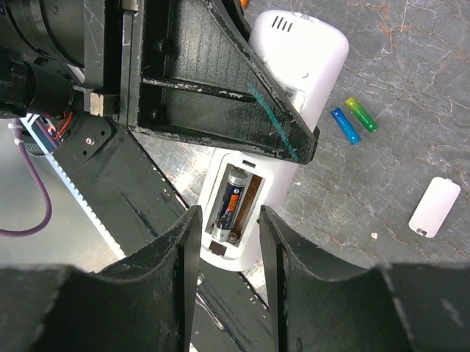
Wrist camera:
what is distance of the blue battery at x=345, y=125 to the camera
(in centimeters) Round it. Digits only.
Answer:
30
How long is the white cover in actual size? (in centimeters) Round it. Digits only.
Answer:
6
What distance is there between the green battery at x=361, y=114 and the counter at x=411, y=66? (in centimeters) Round it. Digits only.
Answer:
7
distance from camera to the green battery at x=361, y=114? (in centimeters) Round it. Digits only.
Answer:
30
Judging from the image, how far is the blue battery at x=345, y=125 from the white cover at x=435, y=207? (in centimeters) Round it. Digits only.
Answer:
12
